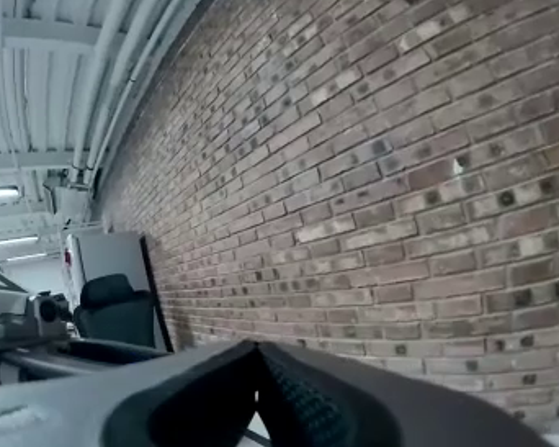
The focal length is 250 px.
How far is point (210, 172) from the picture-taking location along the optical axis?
1.177m

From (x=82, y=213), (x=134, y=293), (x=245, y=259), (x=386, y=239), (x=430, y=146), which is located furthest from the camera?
(x=82, y=213)

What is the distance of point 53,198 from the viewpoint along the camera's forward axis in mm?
2823

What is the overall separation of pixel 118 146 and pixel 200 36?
1.713m

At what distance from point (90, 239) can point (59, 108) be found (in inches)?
57.22

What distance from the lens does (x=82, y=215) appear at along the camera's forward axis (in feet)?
11.331

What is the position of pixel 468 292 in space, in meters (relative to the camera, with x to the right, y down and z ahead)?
(0.483, 0.174, 0.541)

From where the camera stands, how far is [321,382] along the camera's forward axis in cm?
7.1

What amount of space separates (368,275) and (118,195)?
8.734 ft

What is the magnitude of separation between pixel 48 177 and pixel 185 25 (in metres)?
3.064

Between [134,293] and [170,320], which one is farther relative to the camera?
[170,320]

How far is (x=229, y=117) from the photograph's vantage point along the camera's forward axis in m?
1.036

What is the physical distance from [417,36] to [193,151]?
3.665 ft

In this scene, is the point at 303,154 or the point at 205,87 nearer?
the point at 303,154

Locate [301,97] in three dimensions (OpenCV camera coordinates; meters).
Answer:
(0.080, -0.431, 0.789)

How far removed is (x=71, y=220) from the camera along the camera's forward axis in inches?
132.23

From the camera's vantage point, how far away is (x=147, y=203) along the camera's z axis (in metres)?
1.772

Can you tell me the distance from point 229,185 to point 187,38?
0.991 metres

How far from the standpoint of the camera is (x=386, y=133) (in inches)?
24.93

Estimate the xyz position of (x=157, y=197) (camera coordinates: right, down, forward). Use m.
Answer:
(-0.873, -0.188, 1.636)

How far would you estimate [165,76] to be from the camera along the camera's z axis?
1399 mm

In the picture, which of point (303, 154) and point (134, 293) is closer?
point (303, 154)

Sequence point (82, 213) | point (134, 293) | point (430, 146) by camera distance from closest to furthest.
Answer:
point (430, 146) < point (134, 293) < point (82, 213)
